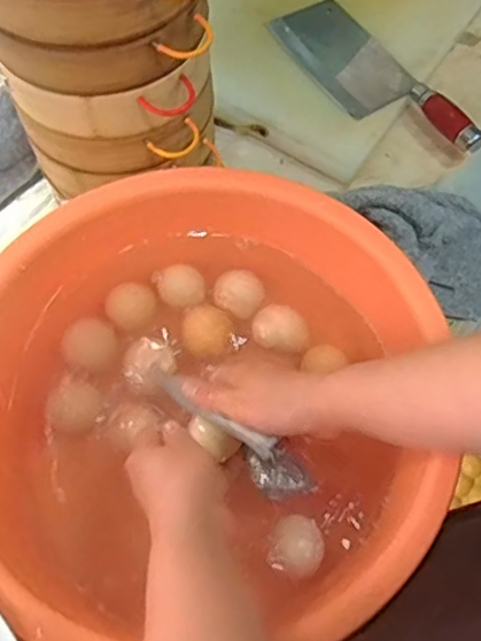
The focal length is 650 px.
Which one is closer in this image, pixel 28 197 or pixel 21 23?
pixel 21 23

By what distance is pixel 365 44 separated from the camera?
74.4cm

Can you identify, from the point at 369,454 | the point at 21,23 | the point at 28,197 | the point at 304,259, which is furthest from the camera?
the point at 28,197

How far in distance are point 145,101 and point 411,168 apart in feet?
1.091

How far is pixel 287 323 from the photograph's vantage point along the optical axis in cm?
56.3

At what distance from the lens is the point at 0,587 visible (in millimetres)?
400

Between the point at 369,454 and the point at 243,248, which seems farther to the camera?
the point at 243,248

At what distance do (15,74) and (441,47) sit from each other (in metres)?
0.519

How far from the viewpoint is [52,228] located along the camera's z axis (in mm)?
502

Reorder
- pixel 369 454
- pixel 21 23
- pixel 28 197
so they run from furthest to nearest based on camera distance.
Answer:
1. pixel 28 197
2. pixel 369 454
3. pixel 21 23

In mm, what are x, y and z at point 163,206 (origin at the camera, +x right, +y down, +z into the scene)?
(-63, -94, 533)

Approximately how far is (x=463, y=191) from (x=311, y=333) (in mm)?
260

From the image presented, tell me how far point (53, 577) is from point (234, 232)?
0.965ft

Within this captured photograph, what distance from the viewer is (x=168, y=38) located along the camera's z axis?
0.476 meters

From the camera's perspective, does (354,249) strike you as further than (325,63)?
No

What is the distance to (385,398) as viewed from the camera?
1.360ft

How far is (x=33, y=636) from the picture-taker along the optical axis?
1.266 ft

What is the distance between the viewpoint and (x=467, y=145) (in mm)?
676

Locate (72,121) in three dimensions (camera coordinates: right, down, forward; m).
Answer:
(-0.135, -0.162, 0.525)

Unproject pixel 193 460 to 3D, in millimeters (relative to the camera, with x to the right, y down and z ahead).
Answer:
(-31, 92, 439)

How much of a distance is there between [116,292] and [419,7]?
20.96 inches

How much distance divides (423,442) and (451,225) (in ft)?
0.992

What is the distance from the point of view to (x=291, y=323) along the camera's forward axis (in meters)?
0.564
